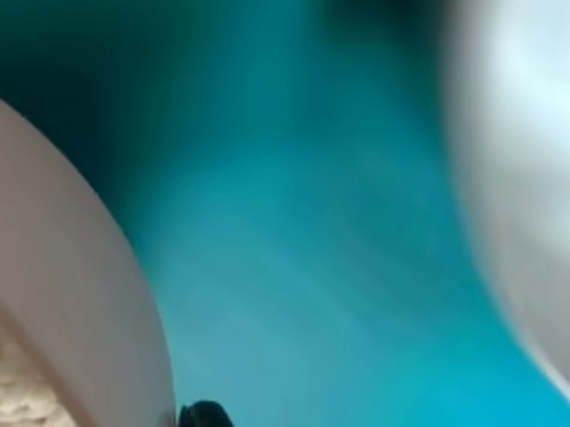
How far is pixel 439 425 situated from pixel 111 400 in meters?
0.104

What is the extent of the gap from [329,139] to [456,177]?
0.080ft

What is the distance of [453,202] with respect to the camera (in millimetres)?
144

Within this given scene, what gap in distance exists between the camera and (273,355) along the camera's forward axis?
15.1 centimetres

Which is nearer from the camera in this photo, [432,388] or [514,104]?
[514,104]

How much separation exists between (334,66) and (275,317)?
4.9cm

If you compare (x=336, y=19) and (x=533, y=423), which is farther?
(x=533, y=423)

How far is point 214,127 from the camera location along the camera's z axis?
13.2 centimetres

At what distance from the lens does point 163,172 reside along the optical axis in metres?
0.133

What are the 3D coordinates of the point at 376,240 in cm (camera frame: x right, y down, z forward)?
(1.6, 0.5, 14.5)

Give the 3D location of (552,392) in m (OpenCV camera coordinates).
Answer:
(0.053, 0.036, 0.164)

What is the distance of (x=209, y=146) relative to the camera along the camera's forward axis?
0.133 m

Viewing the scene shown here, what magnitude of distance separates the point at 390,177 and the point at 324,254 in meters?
0.019

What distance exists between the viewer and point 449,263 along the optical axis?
14.9cm

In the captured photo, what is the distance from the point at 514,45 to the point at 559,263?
0.039 m

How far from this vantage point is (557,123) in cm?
13.5

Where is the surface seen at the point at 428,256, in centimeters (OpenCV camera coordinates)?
(2.6, 0.8, 14.8)

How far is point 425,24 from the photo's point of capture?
0.429 feet

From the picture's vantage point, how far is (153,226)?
13.6cm

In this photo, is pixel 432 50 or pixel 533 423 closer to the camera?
pixel 432 50

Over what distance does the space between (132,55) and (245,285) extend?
0.156 ft
